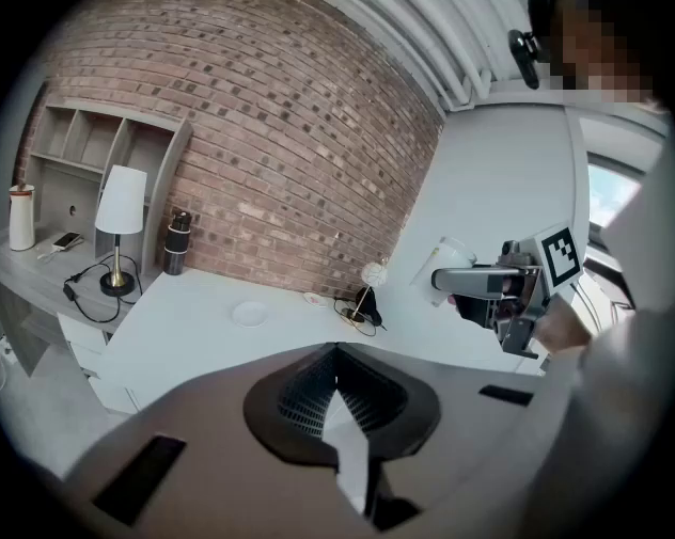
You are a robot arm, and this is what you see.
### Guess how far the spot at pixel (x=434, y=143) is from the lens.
Depth: 1048 mm.

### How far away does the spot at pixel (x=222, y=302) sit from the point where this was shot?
About 532 mm.

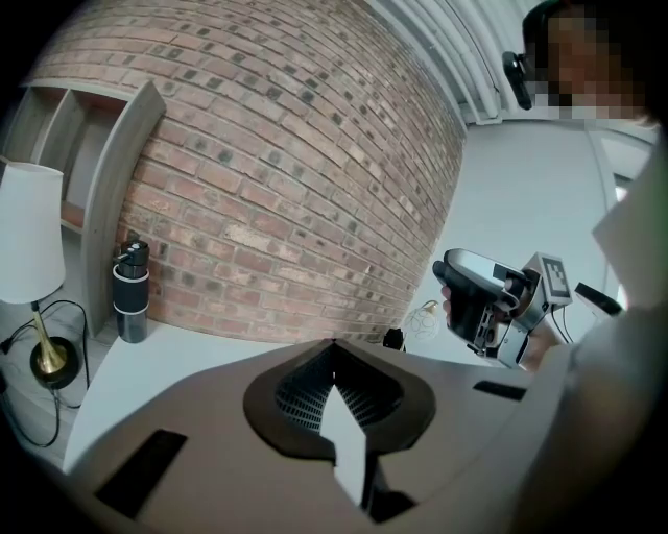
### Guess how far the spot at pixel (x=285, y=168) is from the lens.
Depth: 398 mm.

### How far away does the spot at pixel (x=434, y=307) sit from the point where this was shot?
About 532 mm.

